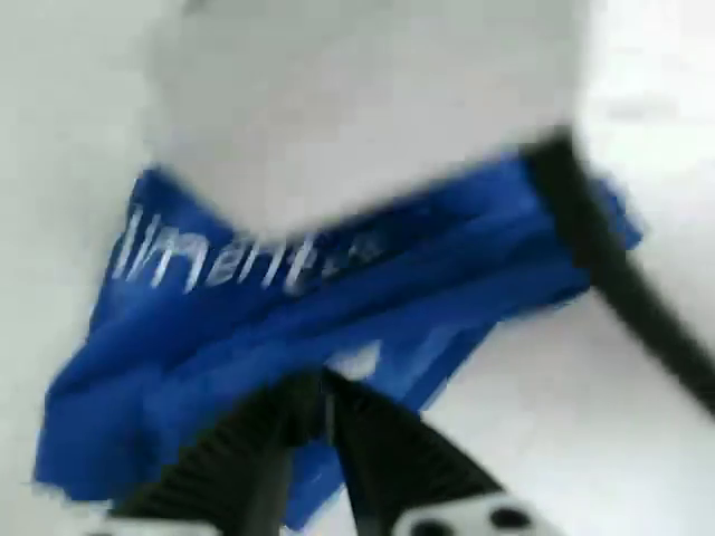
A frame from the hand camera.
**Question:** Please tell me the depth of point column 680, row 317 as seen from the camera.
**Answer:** It's about 170 mm away.

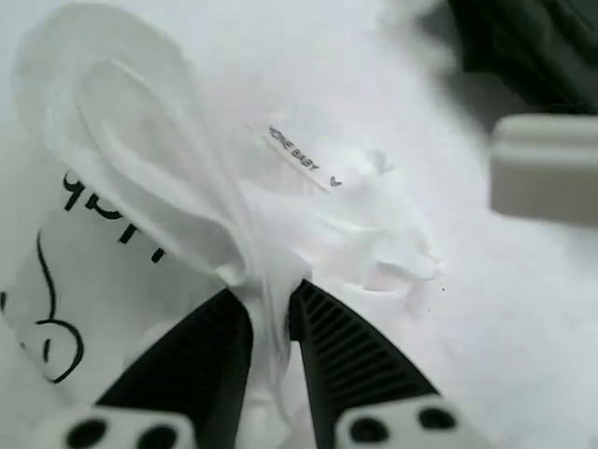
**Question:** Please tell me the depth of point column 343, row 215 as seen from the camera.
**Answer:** It's about 192 mm away.

